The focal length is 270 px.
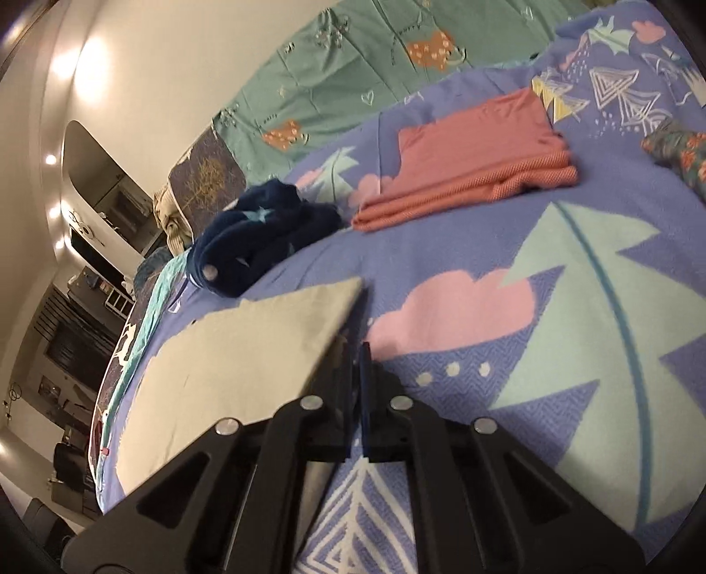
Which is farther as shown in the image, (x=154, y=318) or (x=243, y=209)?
(x=154, y=318)

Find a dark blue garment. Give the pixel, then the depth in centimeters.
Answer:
(265, 239), 33.3 centimeters

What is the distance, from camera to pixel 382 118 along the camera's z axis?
1.542ft

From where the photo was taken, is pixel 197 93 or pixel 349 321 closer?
pixel 349 321

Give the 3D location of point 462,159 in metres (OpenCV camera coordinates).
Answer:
(0.116, -0.129, 0.254)

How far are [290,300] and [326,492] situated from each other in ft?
0.46

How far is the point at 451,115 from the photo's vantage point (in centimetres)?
37.2

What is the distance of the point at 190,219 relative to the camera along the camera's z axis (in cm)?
125.4

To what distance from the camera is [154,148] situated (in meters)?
1.20

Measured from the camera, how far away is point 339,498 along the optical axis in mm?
85

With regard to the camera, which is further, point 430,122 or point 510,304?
point 430,122

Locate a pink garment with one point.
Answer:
[472, 164]

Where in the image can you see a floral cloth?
(680, 155)

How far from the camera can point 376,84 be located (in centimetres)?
66.5

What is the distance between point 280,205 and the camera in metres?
0.35

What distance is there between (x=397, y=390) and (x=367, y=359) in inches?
0.83

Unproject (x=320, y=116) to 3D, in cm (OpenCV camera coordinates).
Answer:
(-11.2, -54.2, 78.0)

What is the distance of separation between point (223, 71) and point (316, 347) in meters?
1.29

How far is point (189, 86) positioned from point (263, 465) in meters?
1.51

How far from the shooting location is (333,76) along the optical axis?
2.261 feet
